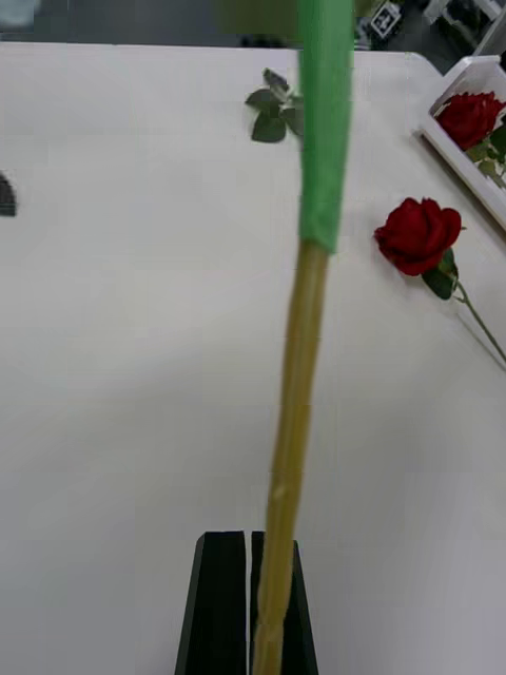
- Tell me the distance between the camera and the surface at (221, 149). Give it in cm. Roughly is fine.
- 42 centimeters.
- Tell me the distance between the camera and the surface at (371, 659). Give it in cm. Roughly is fine.
- 26 centimeters.
- Tell me the distance between the camera and the surface at (469, 208). Give it in cm. Roughly is fine.
- 70 centimeters.
- Tell me the distance between the camera and the surface at (255, 477). Give it in cm. Roughly is fine.
- 28 centimeters.
